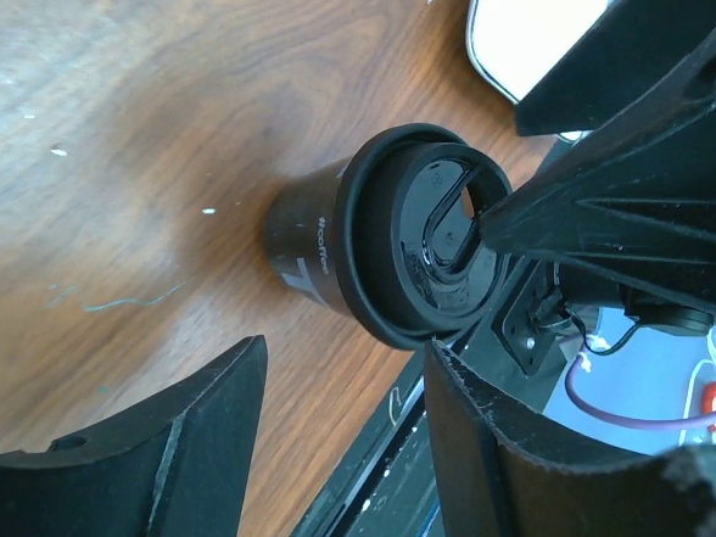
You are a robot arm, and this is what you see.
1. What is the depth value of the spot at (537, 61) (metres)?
0.343 m
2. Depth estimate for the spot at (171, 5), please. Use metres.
0.213 m
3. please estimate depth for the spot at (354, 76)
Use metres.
0.278 m
